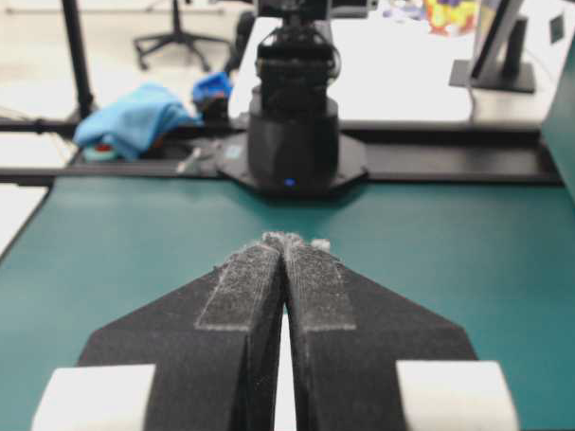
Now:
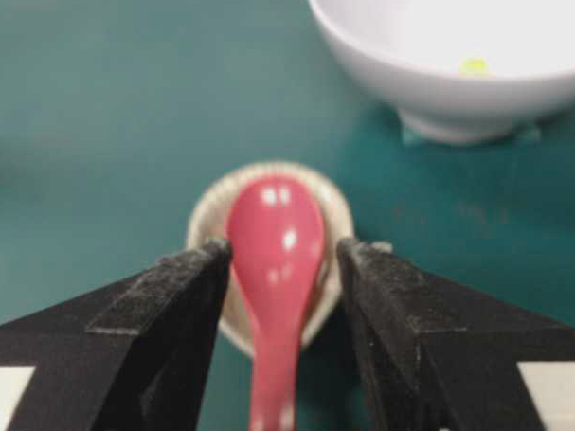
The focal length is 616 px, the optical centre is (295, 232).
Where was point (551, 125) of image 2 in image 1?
out of view
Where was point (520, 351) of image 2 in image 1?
on the gripper
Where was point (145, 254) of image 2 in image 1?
out of view
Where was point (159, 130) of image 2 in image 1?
out of view
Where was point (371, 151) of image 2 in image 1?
out of view
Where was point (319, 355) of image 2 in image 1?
out of view
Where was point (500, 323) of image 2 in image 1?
on the gripper
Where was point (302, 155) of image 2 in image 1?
out of view
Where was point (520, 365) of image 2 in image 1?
on the gripper
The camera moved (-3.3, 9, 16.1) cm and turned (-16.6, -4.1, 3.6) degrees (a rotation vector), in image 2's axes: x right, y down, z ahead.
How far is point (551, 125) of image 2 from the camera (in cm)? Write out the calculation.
Same point in image 1: out of view, so can't triangulate
Depth by eye: about 30.7 cm
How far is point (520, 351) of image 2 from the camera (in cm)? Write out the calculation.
Same point in image 1: it moves with the camera, so can't triangulate
Depth by eye: about 8.6 cm
